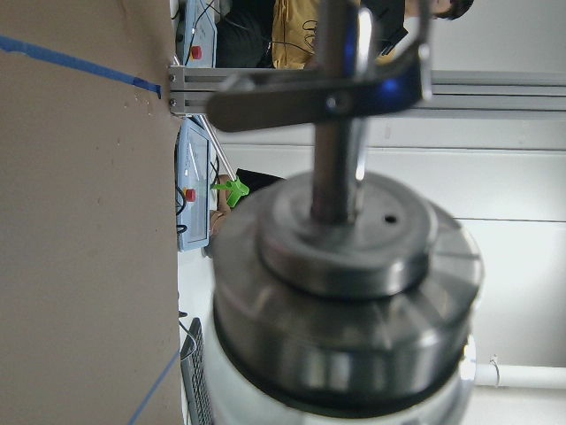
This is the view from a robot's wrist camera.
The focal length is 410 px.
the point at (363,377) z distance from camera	13 cm
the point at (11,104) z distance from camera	28 cm
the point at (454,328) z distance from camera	13 cm
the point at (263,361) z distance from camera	14 cm
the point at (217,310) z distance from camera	15 cm
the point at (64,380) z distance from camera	35 cm
